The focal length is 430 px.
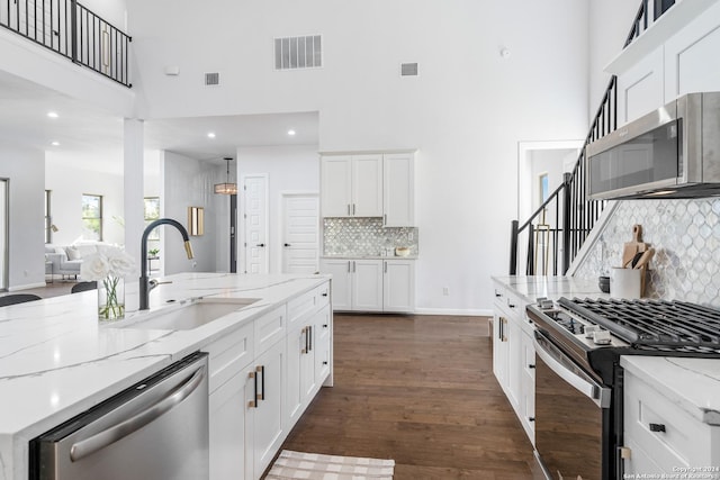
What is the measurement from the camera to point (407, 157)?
592cm

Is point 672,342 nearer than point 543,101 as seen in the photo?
Yes

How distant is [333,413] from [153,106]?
5725mm

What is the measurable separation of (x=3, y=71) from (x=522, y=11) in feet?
20.6

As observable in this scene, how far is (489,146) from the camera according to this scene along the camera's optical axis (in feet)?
19.6

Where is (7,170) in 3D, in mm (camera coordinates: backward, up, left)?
(-8320, 1363, 6894)

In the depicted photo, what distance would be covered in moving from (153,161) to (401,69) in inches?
285

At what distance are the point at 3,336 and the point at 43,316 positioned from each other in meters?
0.35

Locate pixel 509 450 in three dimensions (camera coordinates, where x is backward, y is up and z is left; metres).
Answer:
(-2.35, -1.16, -0.82)

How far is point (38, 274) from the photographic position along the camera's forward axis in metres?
9.02

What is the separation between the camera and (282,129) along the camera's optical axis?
7.12 meters

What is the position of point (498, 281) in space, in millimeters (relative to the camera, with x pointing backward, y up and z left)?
(-3037, -297, -991)

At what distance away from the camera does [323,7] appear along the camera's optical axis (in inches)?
242

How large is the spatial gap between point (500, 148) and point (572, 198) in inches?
88.7

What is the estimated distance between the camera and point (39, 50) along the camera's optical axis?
4848mm

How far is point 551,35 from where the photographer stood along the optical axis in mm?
5820

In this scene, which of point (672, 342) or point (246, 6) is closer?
point (672, 342)

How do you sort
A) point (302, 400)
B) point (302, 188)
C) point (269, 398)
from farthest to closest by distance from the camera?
point (302, 188) > point (302, 400) > point (269, 398)

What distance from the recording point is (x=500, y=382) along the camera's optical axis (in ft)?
9.87

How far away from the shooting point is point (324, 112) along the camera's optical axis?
6176mm

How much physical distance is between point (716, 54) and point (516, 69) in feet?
15.5

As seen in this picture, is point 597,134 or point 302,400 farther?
point 597,134

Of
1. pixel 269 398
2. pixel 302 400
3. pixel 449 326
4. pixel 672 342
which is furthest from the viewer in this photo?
pixel 449 326
